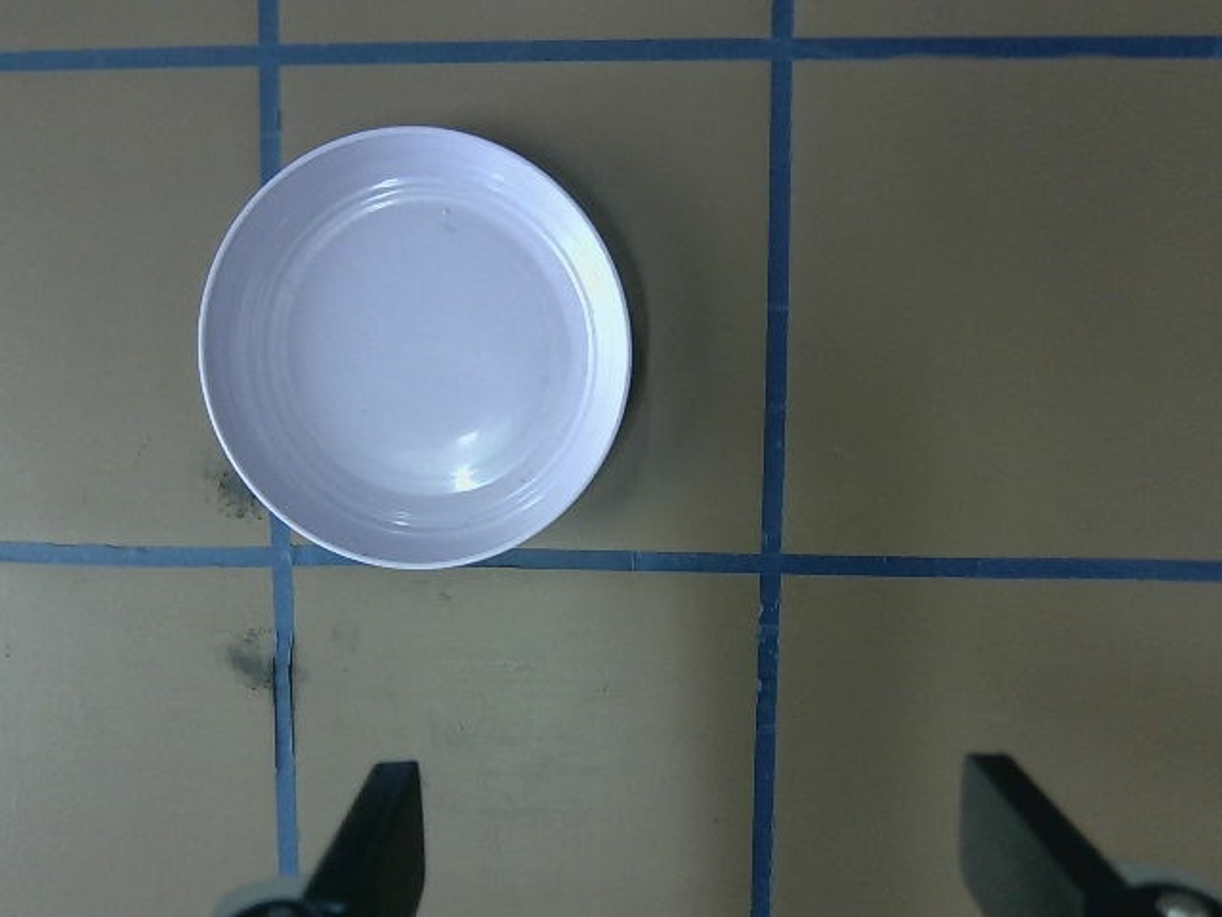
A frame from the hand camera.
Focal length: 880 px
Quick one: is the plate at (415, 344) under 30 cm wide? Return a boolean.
True
